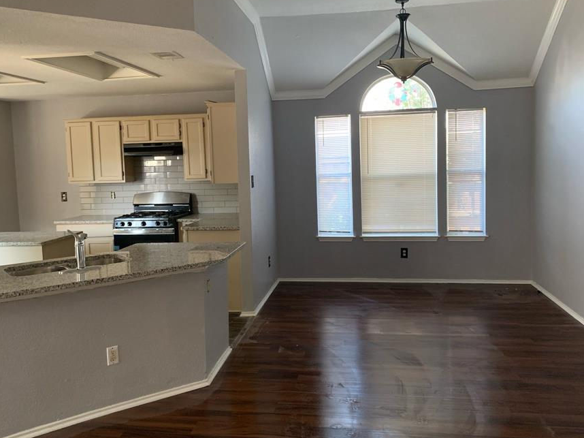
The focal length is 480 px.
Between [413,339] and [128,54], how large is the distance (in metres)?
3.31

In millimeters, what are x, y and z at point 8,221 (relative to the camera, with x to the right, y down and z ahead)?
(-3595, 35, 5966)

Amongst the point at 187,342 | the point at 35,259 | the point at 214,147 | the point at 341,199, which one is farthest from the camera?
the point at 341,199

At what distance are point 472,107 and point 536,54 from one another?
2.79ft

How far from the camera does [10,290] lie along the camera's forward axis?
2.36 m

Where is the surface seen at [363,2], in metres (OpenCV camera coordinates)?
(0.67, -2.05, 4.50)

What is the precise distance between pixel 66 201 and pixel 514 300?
547cm

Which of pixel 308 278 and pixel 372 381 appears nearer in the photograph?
pixel 372 381

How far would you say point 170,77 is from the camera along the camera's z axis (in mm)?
4769

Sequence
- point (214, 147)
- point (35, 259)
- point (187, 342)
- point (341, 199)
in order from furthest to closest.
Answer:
point (341, 199), point (214, 147), point (35, 259), point (187, 342)

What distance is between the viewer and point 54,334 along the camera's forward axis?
2.67 meters

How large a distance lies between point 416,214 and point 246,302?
2484 mm

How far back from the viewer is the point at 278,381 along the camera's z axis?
3.33 metres

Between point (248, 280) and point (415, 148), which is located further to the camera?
point (415, 148)

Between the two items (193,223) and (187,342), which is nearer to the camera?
(187,342)

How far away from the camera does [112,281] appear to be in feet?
8.82

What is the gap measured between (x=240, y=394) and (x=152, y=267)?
1033 millimetres

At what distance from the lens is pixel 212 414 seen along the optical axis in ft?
9.45

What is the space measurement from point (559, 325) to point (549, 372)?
3.67 feet

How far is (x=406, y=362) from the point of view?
3597 millimetres

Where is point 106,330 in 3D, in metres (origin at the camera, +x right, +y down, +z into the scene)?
(-1.12, 0.67, 2.86)

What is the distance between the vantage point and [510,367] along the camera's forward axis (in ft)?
11.5

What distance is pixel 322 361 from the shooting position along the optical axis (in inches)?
144
